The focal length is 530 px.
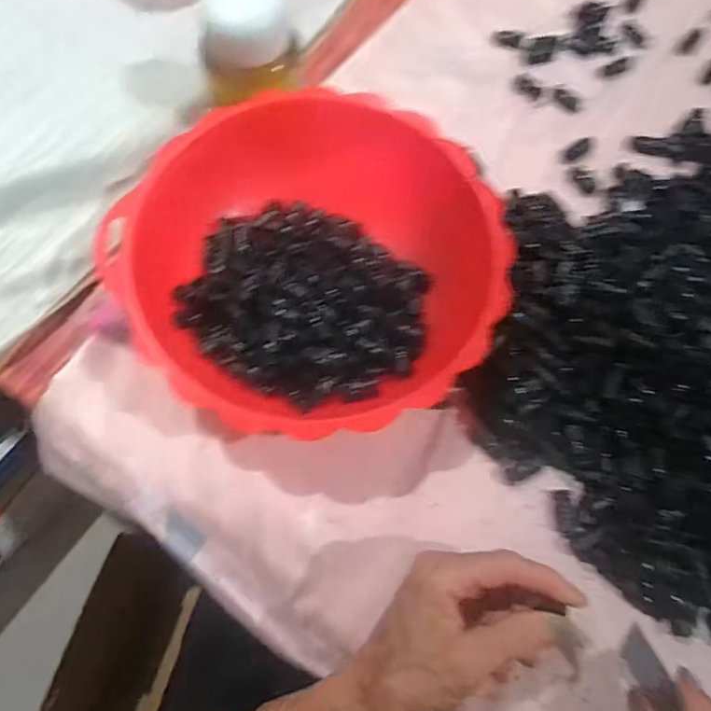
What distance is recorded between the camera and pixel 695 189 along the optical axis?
0.436 metres

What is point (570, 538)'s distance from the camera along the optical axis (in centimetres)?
35.0

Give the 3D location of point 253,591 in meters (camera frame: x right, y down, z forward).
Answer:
(-0.069, 0.160, 0.357)

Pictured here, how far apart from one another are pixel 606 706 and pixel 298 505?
225mm

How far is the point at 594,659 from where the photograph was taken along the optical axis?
327 millimetres

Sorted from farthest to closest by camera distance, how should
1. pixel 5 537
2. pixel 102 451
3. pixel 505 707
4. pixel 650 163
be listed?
pixel 5 537 > pixel 650 163 > pixel 102 451 > pixel 505 707

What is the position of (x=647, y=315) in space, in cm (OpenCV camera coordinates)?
(19.6, -2.6, 36.1)

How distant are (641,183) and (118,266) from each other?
414 millimetres

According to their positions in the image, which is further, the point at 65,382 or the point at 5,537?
the point at 5,537

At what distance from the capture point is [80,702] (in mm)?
601

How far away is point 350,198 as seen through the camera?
419mm

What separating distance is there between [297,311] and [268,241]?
0.246ft

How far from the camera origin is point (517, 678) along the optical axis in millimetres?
318

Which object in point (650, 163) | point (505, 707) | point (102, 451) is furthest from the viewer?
point (650, 163)

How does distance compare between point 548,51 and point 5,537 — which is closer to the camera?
point 548,51

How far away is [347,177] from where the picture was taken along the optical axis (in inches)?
16.18

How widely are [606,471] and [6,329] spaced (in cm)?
44.1

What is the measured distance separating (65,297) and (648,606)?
46.1cm

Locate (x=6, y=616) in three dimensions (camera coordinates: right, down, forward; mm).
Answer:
(-528, 394, 791)

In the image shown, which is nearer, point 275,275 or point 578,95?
point 275,275

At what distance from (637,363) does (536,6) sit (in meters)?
0.379

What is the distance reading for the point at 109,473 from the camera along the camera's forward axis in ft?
1.199

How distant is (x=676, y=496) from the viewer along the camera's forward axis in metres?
0.339
